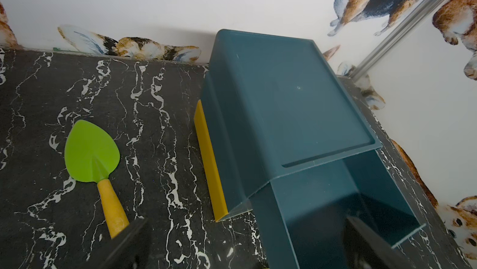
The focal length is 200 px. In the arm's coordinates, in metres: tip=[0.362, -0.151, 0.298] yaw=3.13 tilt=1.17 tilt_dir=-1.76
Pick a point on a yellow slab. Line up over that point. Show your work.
Yellow slab: pixel (213, 179)
Going straight down, the gripper lands at: (176, 267)
Offset right in the image ≈ 0.030 m
Offset up in the image ≈ 0.111 m
Image right, in the arm's axes = (cos(yaw), sin(yaw)) = (cos(3.13), sin(3.13)) = (-1.000, 0.012)
Image up, in the arm's axes = (-sin(yaw), cos(yaw)) = (-0.012, -1.000)
Move = offset right × image right + offset up × image up = 0.030 × (-1.000, 0.012) + 0.111 × (-0.012, -1.000) = (-0.031, -0.111) m
Goal = tip + move = (0.362, -0.151) + (-0.031, -0.111) = (0.331, -0.262) m
Distance to move = √((-0.031)² + (-0.111)²) = 0.115 m
Lined up already (within 0.02 m)? 0.115 ≥ 0.02, so no
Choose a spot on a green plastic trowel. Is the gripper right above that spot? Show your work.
Green plastic trowel: pixel (92, 152)
Going straight down, the gripper lands at: (176, 267)
Offset right in the image ≈ -0.167 m
Offset up in the image ≈ 0.143 m
Image right, in the arm's axes = (cos(yaw), sin(yaw)) = (cos(3.13), sin(3.13)) = (-1.000, 0.012)
Image up, in the arm's axes = (-sin(yaw), cos(yaw)) = (-0.012, -1.000)
Move = offset right × image right + offset up × image up = -0.167 × (-1.000, 0.012) + 0.143 × (-0.012, -1.000) = (0.165, -0.145) m
Goal = tip + move = (0.362, -0.151) + (0.165, -0.145) = (0.527, -0.296) m
Distance to move = √(0.165² + (-0.145)²) = 0.220 m
Lined up (within 0.02 m)? 0.220 ≥ 0.02, so no
